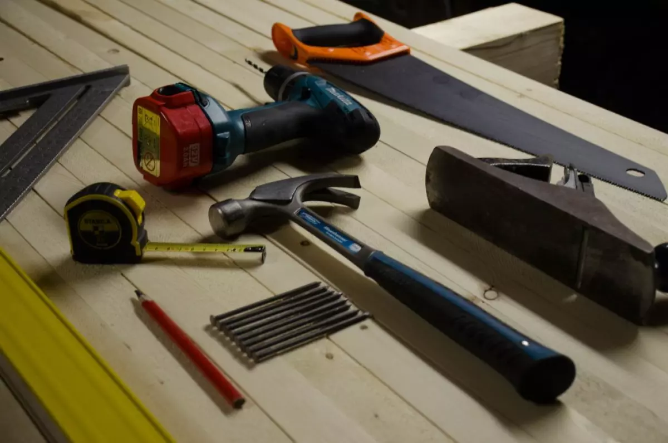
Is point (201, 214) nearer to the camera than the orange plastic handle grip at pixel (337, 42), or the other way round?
Point (201, 214).

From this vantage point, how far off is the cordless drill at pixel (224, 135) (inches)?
38.9 inches.

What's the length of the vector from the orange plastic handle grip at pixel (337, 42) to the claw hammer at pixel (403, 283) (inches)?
20.7 inches.

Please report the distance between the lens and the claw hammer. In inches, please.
33.1 inches.

